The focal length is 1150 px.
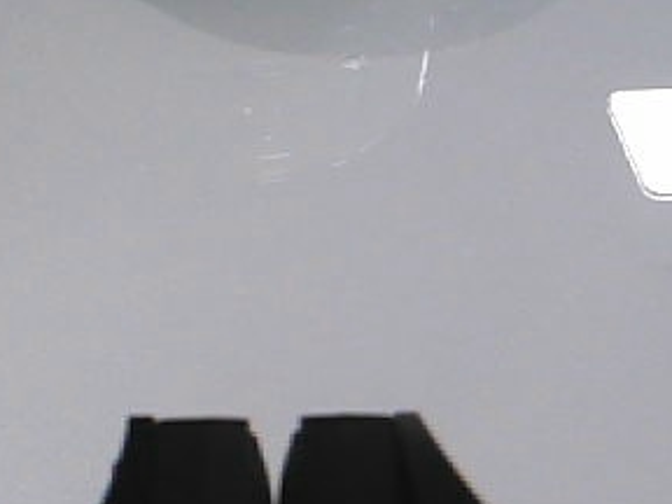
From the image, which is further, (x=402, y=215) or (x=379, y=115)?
(x=379, y=115)

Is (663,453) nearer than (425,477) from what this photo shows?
No

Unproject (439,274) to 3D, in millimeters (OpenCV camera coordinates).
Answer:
(38, 8, 424)

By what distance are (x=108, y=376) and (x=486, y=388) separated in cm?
12.6

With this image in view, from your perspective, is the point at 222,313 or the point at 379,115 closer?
the point at 222,313

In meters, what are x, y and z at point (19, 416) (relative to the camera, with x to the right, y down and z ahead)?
(-0.103, 0.054, 0.374)

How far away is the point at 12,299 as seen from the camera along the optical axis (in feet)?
1.34

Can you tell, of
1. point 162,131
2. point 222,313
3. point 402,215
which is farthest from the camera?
point 162,131

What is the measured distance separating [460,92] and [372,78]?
3.9cm

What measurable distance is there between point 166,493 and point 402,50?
1.448ft

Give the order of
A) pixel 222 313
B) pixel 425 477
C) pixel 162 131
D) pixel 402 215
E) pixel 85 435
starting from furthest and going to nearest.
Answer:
pixel 162 131, pixel 402 215, pixel 222 313, pixel 85 435, pixel 425 477

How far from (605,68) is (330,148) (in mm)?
138

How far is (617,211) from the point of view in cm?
45.2

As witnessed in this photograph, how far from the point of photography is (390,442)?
11.2cm

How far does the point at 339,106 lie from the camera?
1.620 feet

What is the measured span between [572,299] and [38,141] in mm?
225

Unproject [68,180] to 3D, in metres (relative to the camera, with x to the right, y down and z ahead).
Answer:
(-0.108, -0.029, 0.456)

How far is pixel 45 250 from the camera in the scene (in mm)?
428

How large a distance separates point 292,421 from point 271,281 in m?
0.06

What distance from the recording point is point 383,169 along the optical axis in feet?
1.52

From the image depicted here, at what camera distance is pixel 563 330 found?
40.7 cm

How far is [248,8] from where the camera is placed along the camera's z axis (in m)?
0.55

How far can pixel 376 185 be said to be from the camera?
457 mm
